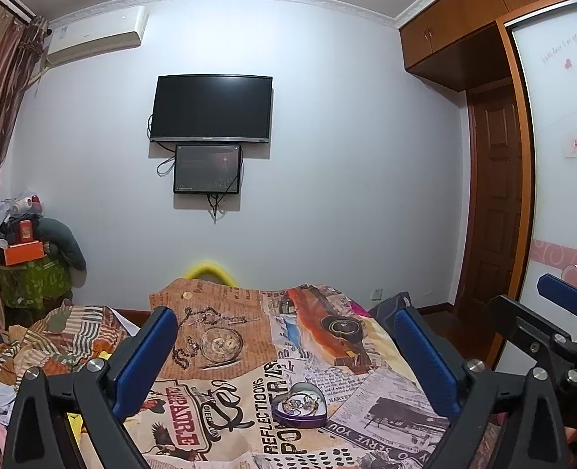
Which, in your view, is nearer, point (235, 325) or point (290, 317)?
point (235, 325)

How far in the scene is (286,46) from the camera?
4.925ft

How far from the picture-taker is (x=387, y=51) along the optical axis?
1643 mm

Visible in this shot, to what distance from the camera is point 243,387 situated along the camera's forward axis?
49.5 cm

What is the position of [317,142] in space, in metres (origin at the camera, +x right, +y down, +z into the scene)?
(0.187, -0.599, 1.649)

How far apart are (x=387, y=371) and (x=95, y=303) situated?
1874 mm

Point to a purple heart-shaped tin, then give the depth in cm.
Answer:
[299,407], 41.0 cm

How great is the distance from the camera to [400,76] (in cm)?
169.8

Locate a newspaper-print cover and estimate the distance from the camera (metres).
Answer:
(243,452), 0.298 metres

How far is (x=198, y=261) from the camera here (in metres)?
1.61

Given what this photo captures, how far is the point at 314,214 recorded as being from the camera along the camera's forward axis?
1718 millimetres

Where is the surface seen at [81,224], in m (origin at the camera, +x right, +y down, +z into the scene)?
(-1.400, -0.068, 1.382)

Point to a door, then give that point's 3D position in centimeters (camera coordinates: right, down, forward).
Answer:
(496, 215), at (163.7, -14.6, 159.9)

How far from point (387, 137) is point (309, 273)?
112.7 centimetres

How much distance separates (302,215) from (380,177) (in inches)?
25.09

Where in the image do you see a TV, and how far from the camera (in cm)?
(213, 110), 141.5 cm

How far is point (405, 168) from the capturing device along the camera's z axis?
1810 mm

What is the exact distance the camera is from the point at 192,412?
383 millimetres

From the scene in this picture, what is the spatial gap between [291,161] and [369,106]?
73.4 centimetres

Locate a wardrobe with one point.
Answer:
[565, 172]

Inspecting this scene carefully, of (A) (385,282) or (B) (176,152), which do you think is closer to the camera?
(B) (176,152)

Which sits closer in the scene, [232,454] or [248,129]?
[232,454]
